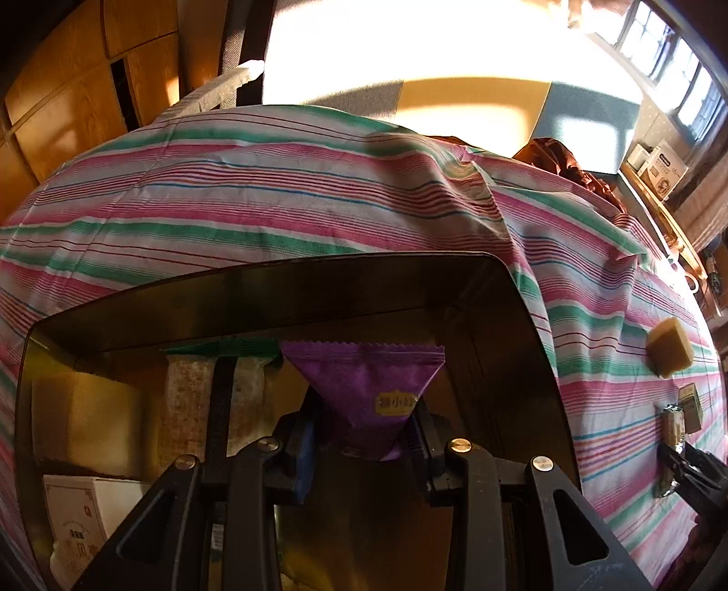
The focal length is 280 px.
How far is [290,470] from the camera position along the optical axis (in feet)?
0.23

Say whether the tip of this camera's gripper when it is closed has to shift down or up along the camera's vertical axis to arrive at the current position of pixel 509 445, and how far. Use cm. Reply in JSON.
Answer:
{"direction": "down", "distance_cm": 3.1}

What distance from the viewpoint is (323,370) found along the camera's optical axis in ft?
0.31

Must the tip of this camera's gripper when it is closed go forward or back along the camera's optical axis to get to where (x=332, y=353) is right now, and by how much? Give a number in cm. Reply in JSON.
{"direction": "back", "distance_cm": 3.6}

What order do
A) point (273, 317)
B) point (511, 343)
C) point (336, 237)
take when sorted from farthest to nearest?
point (336, 237)
point (273, 317)
point (511, 343)

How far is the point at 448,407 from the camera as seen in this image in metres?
0.14

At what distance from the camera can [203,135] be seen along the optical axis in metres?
0.21

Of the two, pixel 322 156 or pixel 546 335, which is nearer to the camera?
pixel 546 335

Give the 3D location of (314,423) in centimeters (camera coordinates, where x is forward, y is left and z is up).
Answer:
(8.8, 1.6, -3.5)

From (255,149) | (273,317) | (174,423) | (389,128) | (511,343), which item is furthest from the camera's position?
(389,128)

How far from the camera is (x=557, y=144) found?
36.9cm

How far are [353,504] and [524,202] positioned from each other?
27.8 centimetres

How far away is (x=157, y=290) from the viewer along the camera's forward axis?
0.322ft

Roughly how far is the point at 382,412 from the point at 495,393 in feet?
0.24

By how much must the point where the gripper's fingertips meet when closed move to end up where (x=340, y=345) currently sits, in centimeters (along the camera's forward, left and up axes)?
(-3.5, 0.7, 2.5)

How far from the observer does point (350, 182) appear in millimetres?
207

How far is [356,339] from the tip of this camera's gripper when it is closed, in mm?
30

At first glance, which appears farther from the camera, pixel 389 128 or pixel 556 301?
pixel 389 128

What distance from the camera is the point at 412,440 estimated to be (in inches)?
3.41

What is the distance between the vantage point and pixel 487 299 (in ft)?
0.42

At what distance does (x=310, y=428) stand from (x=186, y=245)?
0.527 feet

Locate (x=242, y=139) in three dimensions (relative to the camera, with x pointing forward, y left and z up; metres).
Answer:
(0.218, 0.119, 0.178)

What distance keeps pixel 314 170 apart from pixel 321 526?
0.25 m

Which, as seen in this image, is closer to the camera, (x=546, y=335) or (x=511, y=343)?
(x=511, y=343)

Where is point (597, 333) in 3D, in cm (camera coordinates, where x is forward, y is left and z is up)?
(17.3, -19.7, -1.3)

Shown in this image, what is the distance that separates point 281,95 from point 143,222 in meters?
0.66

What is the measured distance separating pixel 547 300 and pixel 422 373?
16.3cm
